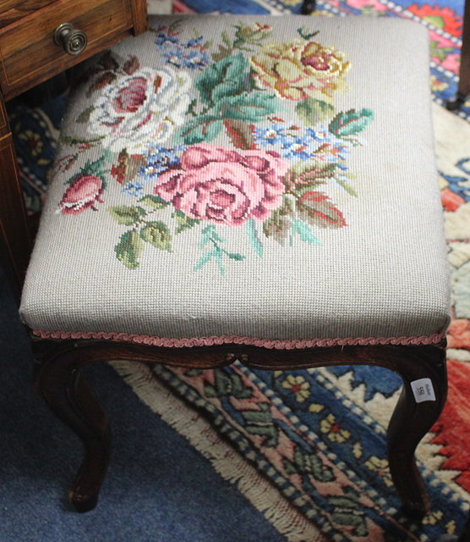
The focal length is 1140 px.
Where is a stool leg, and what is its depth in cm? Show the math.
Position in the image: (414, 423)
Opposite edges: (406, 511), (426, 346)
Apparent size = sqrt((426 - 406)^2 + (511 - 346)^2) = 166 px
Actual size: about 20.4 cm
Distance from the camera = focal length * actual size / apparent size = 1140 * 20.4 / 166 = 140.1 cm
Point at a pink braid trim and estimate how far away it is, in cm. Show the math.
Position in the image: (239, 340)
Opposite edges: (33, 333), (435, 343)
Apparent size = sqrt((435 - 33)^2 + (343 - 333)^2) = 402 px
Actual size: about 46.2 cm
Distance from the camera = focal length * actual size / apparent size = 1140 * 46.2 / 402 = 131.0 cm
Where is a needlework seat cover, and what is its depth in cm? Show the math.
Position in the image: (247, 188)
Opposite edges: (37, 235), (433, 151)
Apparent size = sqrt((433 - 37)^2 + (235 - 151)^2) = 405 px
Actual size: about 48.1 cm
Distance from the camera = focal length * actual size / apparent size = 1140 * 48.1 / 405 = 135.4 cm
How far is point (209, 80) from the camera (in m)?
1.471
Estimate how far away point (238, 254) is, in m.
1.299
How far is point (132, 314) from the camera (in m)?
1.285
